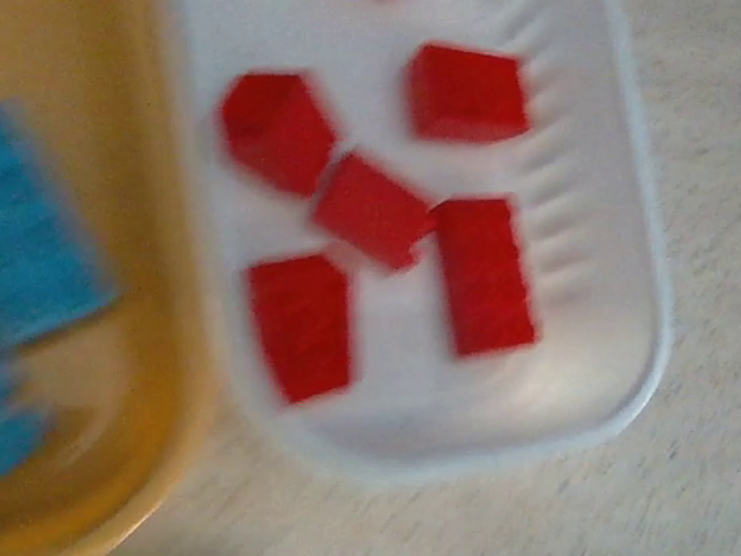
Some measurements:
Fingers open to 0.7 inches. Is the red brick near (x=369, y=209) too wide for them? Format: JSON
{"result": true}
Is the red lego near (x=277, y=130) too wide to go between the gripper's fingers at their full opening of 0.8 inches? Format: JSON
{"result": true}
